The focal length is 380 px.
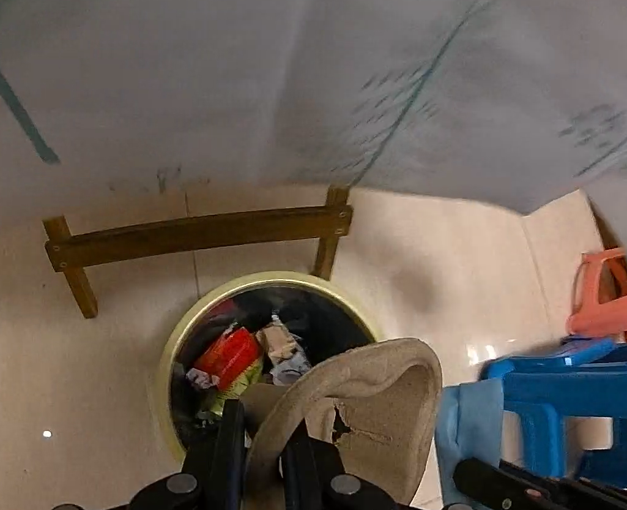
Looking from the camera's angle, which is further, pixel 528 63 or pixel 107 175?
pixel 107 175

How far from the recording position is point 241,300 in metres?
0.399

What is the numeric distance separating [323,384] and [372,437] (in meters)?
0.073

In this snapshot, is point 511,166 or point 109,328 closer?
point 511,166

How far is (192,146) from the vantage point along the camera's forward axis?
0.109 metres

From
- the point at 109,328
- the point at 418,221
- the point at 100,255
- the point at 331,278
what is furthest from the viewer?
the point at 418,221

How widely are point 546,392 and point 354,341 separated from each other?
410mm

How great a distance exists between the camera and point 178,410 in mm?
354

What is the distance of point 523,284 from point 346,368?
0.833m

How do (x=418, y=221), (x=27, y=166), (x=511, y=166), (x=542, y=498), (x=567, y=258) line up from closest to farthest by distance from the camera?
(x=27, y=166), (x=542, y=498), (x=511, y=166), (x=418, y=221), (x=567, y=258)

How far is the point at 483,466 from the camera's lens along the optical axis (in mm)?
142

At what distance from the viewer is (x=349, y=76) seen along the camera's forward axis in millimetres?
93

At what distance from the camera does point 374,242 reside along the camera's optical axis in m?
0.702

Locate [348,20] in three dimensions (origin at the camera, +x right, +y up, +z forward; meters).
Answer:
(0.010, 0.053, 0.074)

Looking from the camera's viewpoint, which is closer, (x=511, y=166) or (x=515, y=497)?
(x=515, y=497)

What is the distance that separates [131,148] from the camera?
99 mm

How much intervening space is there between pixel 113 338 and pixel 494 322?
2.400 ft

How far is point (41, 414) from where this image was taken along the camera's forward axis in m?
0.446

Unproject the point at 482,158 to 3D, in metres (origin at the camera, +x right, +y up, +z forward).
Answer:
(0.071, 0.042, 0.143)

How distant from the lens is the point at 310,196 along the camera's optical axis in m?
0.703

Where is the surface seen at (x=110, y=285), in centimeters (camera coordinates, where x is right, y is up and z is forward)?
(-32.9, -4.1, 55.0)

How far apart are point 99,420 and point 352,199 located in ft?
1.950

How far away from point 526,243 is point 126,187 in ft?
3.059
